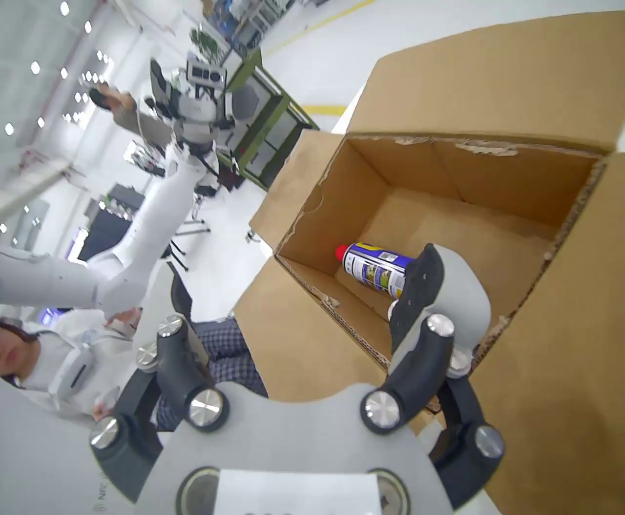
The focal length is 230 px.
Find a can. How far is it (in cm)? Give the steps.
Location: (381, 268)
Edge pixels: (364, 283), (378, 246)
Span in pixels = √((378 - 364)² + (283 - 246)²) = 40 px
Actual span ≈ 6.3 cm
Depth = focal length × actual span / span in pixels = 230 × 6.3 / 40 = 36.2 cm
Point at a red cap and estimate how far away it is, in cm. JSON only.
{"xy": [342, 249], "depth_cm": 43.3}
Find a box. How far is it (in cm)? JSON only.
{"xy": [478, 144], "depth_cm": 20.7}
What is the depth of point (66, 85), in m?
4.27
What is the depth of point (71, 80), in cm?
428.9
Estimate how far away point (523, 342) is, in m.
0.14
